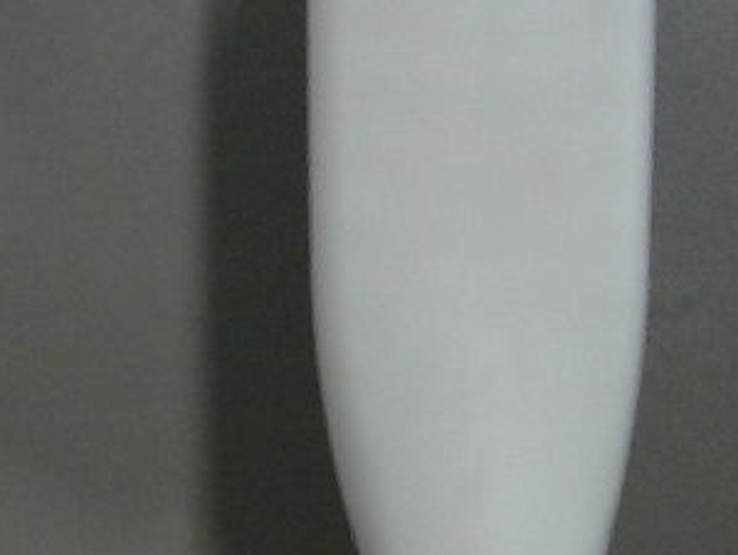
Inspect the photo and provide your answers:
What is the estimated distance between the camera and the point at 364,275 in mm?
124

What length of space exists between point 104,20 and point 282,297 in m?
0.060

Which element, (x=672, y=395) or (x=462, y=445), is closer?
(x=462, y=445)

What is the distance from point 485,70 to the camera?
4.74 inches

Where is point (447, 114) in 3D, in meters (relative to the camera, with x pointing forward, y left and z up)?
(0.121, -0.008, 0.017)

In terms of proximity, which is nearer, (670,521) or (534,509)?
(534,509)

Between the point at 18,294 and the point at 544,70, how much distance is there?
126 mm

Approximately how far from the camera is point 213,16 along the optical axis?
0.680ft

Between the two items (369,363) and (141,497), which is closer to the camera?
(369,363)

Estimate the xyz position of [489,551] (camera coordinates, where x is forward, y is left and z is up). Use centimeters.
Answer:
(12.3, -1.3, -2.9)

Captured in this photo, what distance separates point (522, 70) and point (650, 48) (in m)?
0.017

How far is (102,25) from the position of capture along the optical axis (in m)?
0.209

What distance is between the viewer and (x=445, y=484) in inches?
4.84

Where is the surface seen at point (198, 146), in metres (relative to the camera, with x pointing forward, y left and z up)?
(0.209, 0.031, 0.024)

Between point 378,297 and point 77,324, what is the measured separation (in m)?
0.104

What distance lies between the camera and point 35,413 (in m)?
0.212

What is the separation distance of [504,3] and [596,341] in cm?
3.8

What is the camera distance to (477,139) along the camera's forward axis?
0.396 feet

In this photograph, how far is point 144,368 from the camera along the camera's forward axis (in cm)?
21.1

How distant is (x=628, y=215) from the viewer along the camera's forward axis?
125 millimetres

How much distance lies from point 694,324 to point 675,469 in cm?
2.6
